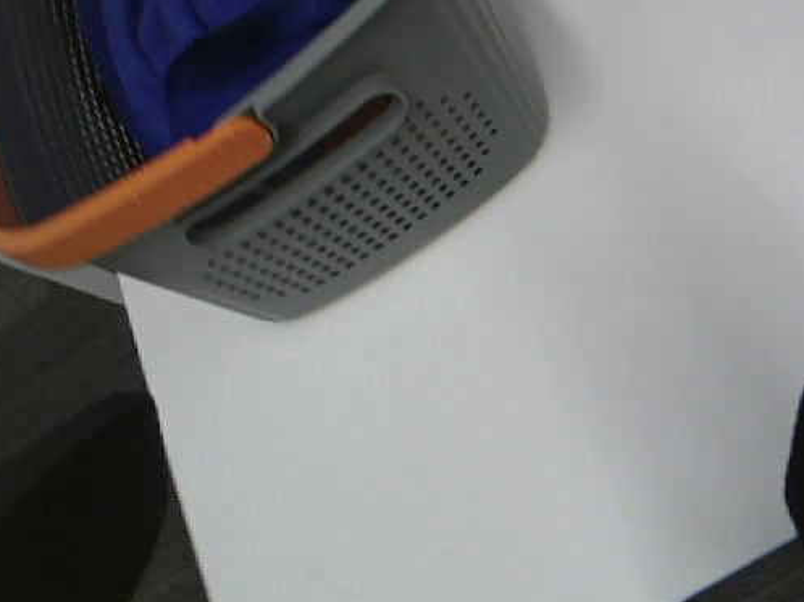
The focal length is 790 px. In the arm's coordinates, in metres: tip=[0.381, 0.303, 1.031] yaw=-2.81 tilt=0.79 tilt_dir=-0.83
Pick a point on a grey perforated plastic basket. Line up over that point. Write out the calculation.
Grey perforated plastic basket: at (365, 191)
Going straight down, the gripper lands at: (691, 503)
Offset right in the image ≈ -0.141 m
Offset up in the image ≈ 0.148 m
Image right, in the arm's axes = (cos(yaw), sin(yaw)) = (cos(-2.81), sin(-2.81)) = (-0.946, -0.326)
Image up, in the arm's axes = (-sin(yaw), cos(yaw)) = (0.326, -0.946)
Move = offset right × image right + offset up × image up = -0.141 × (-0.946, -0.326) + 0.148 × (0.326, -0.946) = (0.182, -0.094) m
New position = tip + move = (0.381, 0.303) + (0.182, -0.094) = (0.563, 0.209) m
Distance to move = √(0.182² + (-0.094)²) = 0.205 m
Lined up to begin with (within 0.02 m)? 0.205 ≥ 0.02, so no
